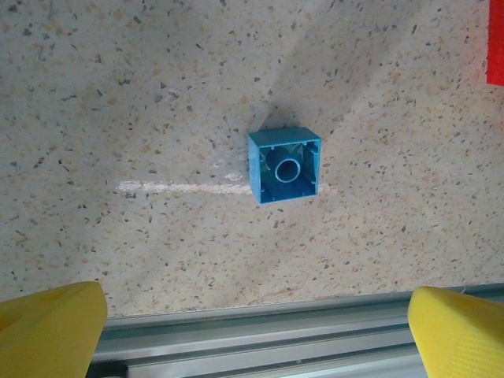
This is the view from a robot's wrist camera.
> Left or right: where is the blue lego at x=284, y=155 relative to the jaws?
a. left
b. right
b
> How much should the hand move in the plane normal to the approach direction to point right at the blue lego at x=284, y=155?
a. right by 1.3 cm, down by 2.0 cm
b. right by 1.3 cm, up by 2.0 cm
b
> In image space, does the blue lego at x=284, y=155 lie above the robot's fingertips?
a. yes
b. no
a
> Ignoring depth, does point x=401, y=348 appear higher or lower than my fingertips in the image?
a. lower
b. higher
a
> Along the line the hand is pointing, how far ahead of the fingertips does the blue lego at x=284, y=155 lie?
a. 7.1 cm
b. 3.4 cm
a
